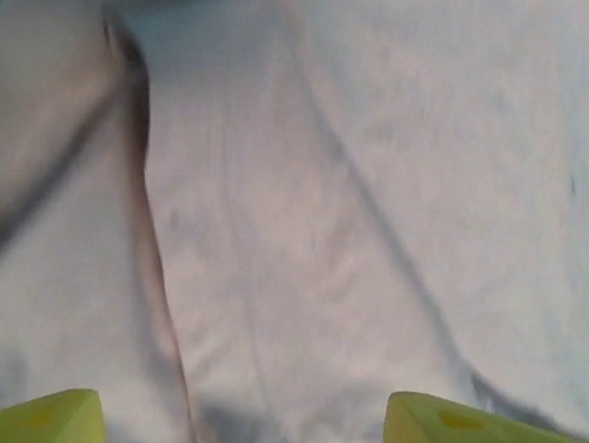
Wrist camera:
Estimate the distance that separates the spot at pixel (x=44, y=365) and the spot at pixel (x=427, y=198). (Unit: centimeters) 15.8 centimeters
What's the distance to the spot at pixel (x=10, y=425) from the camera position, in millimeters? 73 millimeters
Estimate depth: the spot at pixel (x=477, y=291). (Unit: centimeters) 26.0 centimeters
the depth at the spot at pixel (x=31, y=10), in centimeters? 13.9 centimeters
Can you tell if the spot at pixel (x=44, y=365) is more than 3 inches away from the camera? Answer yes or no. yes
